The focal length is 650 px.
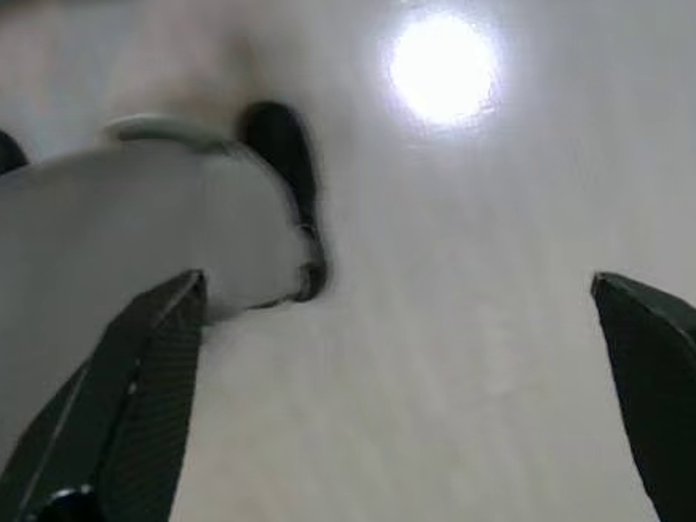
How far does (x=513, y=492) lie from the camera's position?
72.3 cm

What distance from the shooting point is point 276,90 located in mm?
585

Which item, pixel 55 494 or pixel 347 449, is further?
pixel 347 449

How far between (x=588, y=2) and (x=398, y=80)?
186 millimetres

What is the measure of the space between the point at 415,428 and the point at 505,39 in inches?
15.78

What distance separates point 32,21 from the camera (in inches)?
22.13

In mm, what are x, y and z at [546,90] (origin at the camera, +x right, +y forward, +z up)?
(185, 590, 159)

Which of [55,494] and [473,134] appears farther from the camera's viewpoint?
[473,134]

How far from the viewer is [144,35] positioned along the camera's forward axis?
1.873 ft

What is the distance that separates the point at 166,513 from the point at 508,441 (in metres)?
0.66

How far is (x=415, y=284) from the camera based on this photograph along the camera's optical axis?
649 mm

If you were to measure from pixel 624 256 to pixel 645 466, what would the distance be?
587 mm

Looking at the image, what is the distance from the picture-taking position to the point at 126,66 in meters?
0.58

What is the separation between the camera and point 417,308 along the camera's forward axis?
0.66m

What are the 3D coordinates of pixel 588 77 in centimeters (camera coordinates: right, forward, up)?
(22.4, 59.0, 17.1)

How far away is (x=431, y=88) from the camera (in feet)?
1.92

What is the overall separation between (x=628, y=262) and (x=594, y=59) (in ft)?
0.66

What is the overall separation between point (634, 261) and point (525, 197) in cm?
12.8

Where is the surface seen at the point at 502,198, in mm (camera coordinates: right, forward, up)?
(148, 621, 61)

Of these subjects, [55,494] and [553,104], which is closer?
[55,494]

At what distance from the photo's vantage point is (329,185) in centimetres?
61.6
